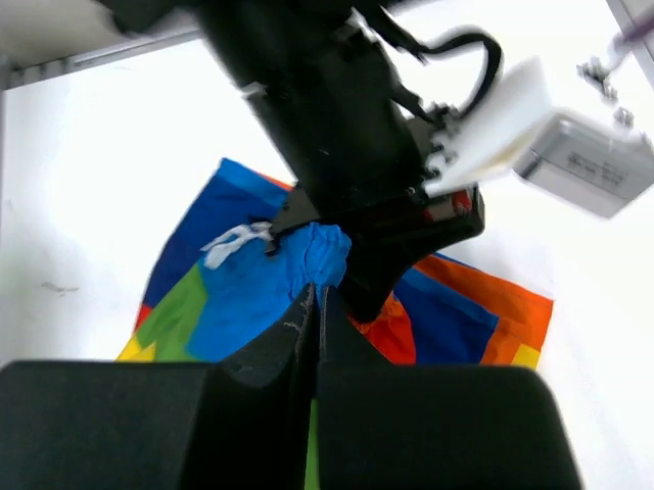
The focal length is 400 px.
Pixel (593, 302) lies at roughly 0.349 m from the camera.
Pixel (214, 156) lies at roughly 0.428 m from the camera.
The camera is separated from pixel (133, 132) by 0.449 m.
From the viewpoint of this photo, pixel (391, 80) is 0.162 m away.
